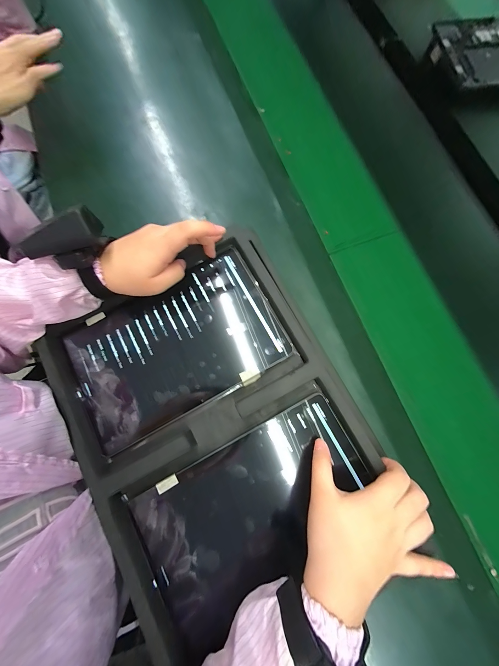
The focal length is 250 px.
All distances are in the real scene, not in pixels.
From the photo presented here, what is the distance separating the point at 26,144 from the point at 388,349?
0.910 meters

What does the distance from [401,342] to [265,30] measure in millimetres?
844

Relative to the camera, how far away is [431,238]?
72.1cm

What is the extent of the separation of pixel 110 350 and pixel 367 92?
88.2cm

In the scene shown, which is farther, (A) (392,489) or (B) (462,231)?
(B) (462,231)

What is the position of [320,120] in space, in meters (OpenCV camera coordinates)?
(0.220, -0.659, 0.780)

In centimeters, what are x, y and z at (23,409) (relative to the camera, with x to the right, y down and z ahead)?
(-21.7, 7.3, 24.2)

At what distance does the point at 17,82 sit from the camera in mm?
352

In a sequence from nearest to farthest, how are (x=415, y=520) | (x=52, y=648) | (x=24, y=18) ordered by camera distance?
1. (x=52, y=648)
2. (x=415, y=520)
3. (x=24, y=18)

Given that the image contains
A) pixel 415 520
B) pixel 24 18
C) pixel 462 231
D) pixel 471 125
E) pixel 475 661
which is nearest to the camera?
pixel 415 520

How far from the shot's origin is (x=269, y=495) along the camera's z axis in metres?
0.335

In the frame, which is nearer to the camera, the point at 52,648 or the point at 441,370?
the point at 52,648

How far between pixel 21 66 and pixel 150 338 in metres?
0.439

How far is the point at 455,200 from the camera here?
0.675 meters

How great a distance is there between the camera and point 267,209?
408 mm

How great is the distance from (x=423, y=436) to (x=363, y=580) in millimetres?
243

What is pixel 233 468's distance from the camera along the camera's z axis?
289 mm

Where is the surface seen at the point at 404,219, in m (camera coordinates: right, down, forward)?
(0.465, -0.340, 0.756)

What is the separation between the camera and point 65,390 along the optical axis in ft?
1.025

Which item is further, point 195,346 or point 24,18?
point 24,18

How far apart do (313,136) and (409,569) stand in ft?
3.417

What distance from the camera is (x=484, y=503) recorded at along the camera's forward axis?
0.341 metres

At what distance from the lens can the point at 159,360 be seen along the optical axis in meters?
0.311
